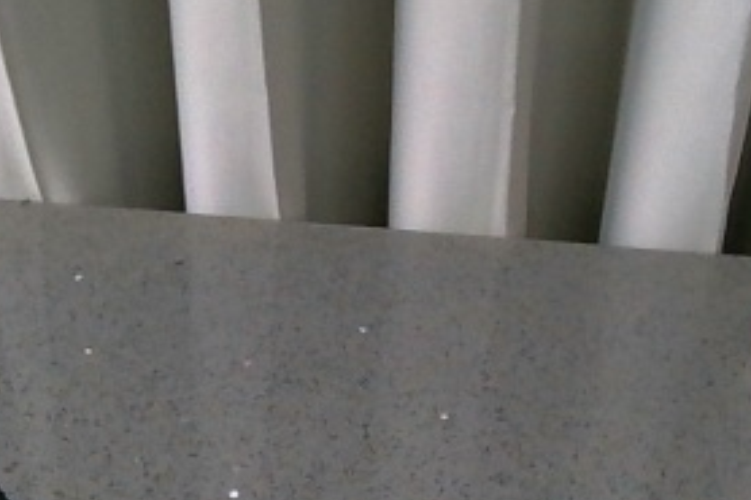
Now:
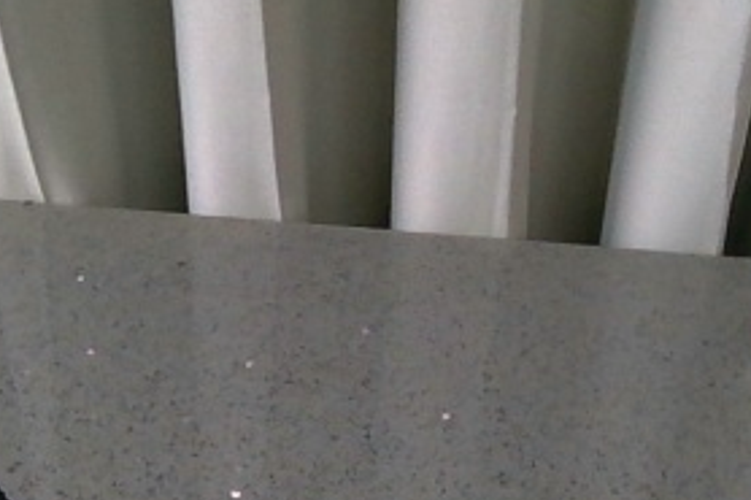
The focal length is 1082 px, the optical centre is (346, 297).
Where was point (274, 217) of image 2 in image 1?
[272, 216]
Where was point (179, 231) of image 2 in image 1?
[177, 229]
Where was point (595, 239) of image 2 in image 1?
[594, 237]
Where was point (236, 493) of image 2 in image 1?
[234, 492]
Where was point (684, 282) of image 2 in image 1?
[683, 280]
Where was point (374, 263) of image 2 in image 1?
[371, 262]
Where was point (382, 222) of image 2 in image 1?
[380, 221]
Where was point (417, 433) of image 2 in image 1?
[415, 433]
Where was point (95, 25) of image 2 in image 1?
[93, 24]
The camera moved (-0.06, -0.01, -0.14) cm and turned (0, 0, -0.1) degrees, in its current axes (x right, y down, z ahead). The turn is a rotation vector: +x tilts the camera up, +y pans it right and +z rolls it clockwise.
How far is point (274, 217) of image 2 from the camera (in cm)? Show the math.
In image 1: (272, 216)
Lens distortion: small
With the camera's turn undone = (272, 216) rotated by (0, 0, 0.1) degrees = (272, 216)
Shift in x = 272 - 274 = -2 px, too small to triangulate
Depth by eye: about 67.9 cm
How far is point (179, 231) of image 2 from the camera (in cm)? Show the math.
In image 1: (177, 229)
Lens distortion: small
With the camera's turn undone = (177, 229) rotated by (0, 0, 0.1) degrees = (177, 229)
Shift in x = 177 - 179 = -2 px, too small to triangulate
Depth by eye: about 66.6 cm
